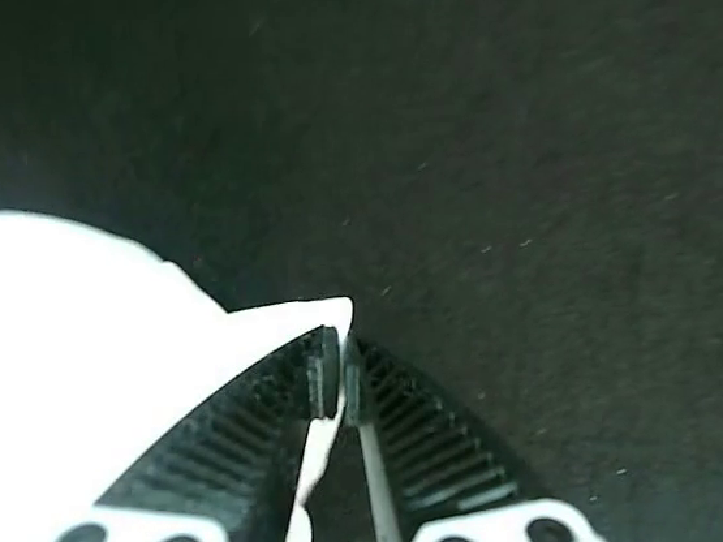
further back: the point at (x=233, y=530) or the point at (x=245, y=13) ... the point at (x=245, y=13)
Euclidean the point at (x=245, y=13)–the point at (x=469, y=8) ... 5 cm
the point at (x=469, y=8) camera range ... 14 cm
the point at (x=536, y=166) depth value ... 15 cm
measured depth of the point at (x=300, y=235) ... 16 cm
straight-line distance the point at (x=300, y=235) to the point at (x=394, y=262) ... 3 cm
